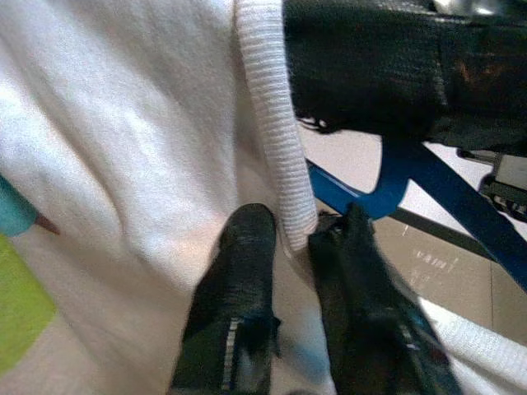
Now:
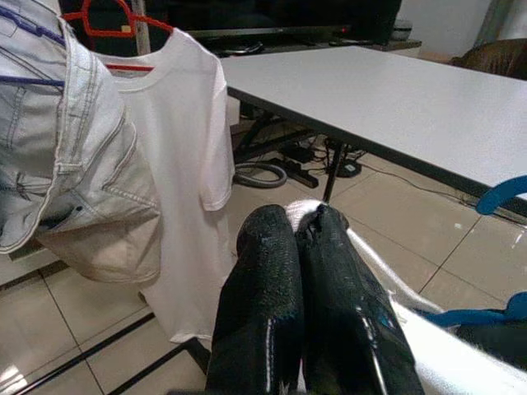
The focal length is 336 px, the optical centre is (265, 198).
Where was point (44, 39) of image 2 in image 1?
out of view
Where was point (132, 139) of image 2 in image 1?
out of view
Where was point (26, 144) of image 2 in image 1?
out of view
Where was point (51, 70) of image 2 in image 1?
out of view
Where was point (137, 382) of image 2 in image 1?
out of view
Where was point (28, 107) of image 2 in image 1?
out of view
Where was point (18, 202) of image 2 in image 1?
out of view
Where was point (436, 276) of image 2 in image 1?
hidden
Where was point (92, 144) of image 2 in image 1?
out of view
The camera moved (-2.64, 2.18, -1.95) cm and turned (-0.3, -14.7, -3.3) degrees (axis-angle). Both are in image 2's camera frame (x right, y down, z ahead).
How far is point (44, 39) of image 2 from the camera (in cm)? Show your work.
Match in image 1: out of view, so can't triangulate
Depth: about 40.2 cm
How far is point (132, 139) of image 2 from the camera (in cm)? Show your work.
Match in image 1: out of view, so can't triangulate
Depth: about 47.1 cm
